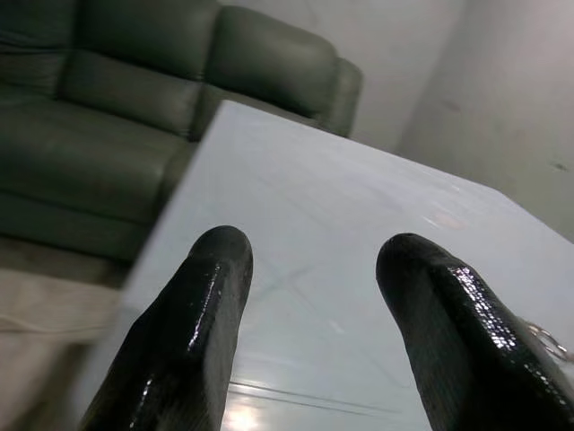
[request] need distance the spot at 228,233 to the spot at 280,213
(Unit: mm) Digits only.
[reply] 283
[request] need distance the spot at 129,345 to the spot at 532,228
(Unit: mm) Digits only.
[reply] 846
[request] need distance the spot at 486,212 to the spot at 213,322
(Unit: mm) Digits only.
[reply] 775
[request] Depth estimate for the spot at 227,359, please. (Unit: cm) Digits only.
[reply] 7.5
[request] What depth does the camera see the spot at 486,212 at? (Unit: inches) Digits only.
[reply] 28.6
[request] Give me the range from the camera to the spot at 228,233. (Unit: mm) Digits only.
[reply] 98
